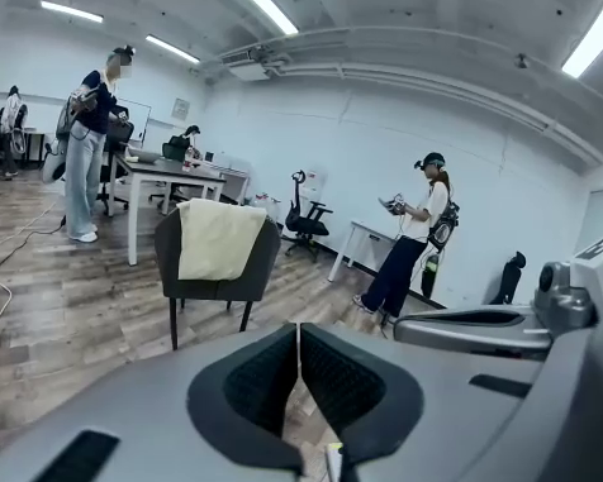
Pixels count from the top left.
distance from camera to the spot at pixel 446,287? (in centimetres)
218.2 centimetres.
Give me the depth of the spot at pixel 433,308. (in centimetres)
224.1 centimetres.
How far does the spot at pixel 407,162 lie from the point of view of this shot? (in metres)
2.288 metres.
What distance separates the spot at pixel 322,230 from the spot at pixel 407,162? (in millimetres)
1502 millimetres.
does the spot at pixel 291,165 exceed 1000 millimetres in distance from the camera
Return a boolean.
True
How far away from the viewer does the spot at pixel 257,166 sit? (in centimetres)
350.5 centimetres.
